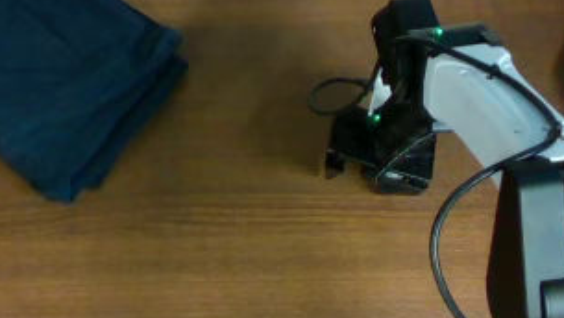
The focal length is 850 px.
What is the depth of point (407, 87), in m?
0.731
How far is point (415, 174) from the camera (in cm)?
86.7
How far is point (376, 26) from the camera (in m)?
0.834
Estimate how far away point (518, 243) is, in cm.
53.5
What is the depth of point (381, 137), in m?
0.835
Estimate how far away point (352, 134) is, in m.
0.871
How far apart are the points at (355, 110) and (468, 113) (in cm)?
24.3
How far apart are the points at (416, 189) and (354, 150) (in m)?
0.083
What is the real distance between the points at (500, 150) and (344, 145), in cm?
27.4
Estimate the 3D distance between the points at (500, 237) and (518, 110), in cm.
10.1
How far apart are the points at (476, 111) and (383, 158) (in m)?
0.221
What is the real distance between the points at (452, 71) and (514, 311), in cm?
20.8
